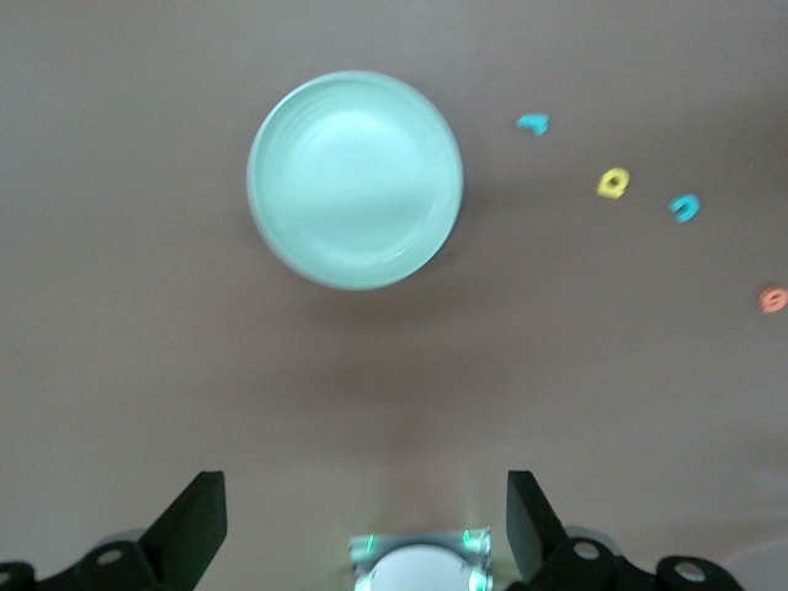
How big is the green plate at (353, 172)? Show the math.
True size ≈ 19.9 cm
Edge pixels: (355, 72), (355, 288)
Size in pixels = 288 - 72 = 216 px
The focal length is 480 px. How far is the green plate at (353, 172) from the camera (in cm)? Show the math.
Distance = focal length × true size / size in pixels = 480 × 19.9 / 216 = 44.2 cm
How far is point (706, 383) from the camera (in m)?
0.556
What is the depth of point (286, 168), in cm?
45.0
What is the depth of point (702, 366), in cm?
54.7
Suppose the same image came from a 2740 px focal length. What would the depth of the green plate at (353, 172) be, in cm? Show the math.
Distance = focal length × true size / size in pixels = 2740 × 19.9 / 216 = 252.4 cm
